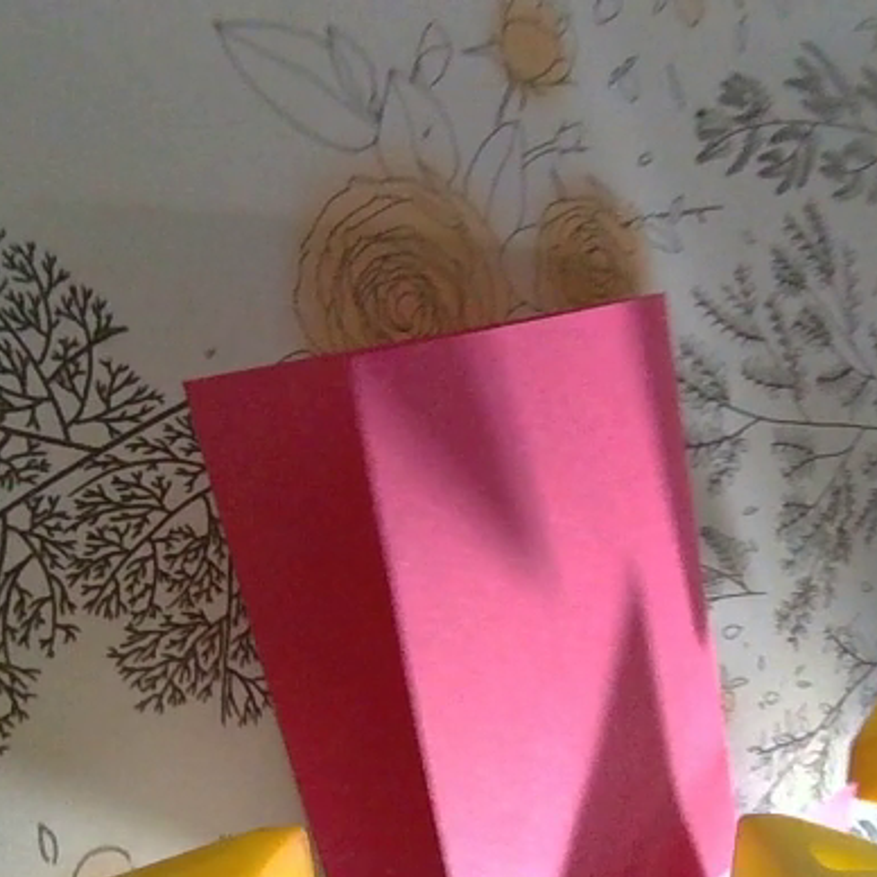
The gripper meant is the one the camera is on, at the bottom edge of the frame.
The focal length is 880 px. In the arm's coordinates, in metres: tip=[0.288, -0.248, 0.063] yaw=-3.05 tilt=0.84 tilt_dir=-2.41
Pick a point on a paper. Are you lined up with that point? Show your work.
Paper: at (462, 536)
Going straight down, the gripper lands at: (399, 818)
Error right in the image: about 0.006 m
Error up in the image: about 0.036 m
Image right, in the arm's axes = (cos(yaw), sin(yaw)) = (cos(-3.05), sin(-3.05)) = (-0.996, -0.091)
Image up, in the arm's axes = (-sin(yaw), cos(yaw)) = (0.091, -0.996)
Move = error right * image right + error up * image up = 0.006 * (-0.996, -0.091) + 0.036 * (0.091, -0.996) = (-0.003, -0.036) m
New position = tip + move = (0.288, -0.248) + (-0.003, -0.036) = (0.285, -0.284) m
Distance to move = sqrt((-0.003)^2 + (-0.036)^2) = 0.036 m
Lined up (within 0.02 m)? 0.036 >= 0.02, so no
